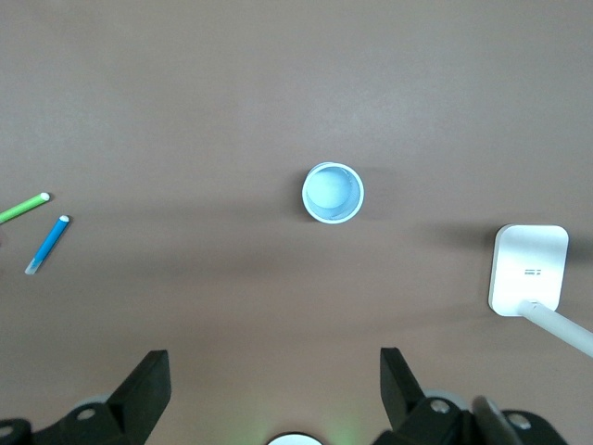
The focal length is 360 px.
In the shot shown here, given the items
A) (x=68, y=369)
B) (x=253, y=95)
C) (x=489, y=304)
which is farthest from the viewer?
(x=68, y=369)

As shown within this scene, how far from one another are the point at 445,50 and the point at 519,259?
378mm

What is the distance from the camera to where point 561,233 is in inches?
24.26

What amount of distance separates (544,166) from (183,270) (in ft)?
2.17

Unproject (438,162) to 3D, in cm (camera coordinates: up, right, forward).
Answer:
(10.5, 24.0, 61.2)

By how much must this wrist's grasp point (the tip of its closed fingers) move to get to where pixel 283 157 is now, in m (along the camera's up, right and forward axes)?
(0.174, -0.016, 0.451)

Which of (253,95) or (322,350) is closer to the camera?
(253,95)

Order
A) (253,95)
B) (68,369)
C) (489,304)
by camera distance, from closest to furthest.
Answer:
(253,95) < (489,304) < (68,369)

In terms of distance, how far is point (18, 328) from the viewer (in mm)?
684

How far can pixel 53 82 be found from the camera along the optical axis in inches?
23.57

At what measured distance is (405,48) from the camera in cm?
57.9

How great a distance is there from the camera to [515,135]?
23.68 inches

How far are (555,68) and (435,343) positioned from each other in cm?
51.5

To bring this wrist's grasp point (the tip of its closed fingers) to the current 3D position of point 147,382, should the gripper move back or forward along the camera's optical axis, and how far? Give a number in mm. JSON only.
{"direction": "back", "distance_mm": 37}

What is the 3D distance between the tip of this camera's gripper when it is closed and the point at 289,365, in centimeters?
56.7

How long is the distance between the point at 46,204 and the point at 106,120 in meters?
0.19

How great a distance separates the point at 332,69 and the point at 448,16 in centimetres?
20.3

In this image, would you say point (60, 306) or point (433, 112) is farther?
point (60, 306)

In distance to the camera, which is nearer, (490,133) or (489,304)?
(490,133)

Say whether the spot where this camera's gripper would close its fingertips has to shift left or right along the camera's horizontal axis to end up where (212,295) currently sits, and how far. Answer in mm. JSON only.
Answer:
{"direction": "left", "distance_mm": 149}

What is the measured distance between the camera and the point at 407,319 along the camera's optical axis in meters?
0.67

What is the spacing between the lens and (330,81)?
0.59 meters

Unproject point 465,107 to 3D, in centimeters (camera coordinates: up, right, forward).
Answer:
(19.5, 27.8, 59.4)

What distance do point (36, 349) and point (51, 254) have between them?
199 mm

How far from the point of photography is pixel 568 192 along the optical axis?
617mm

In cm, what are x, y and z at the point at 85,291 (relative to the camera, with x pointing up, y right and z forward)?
(-12.7, -40.0, 66.7)

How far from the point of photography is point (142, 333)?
0.68 metres
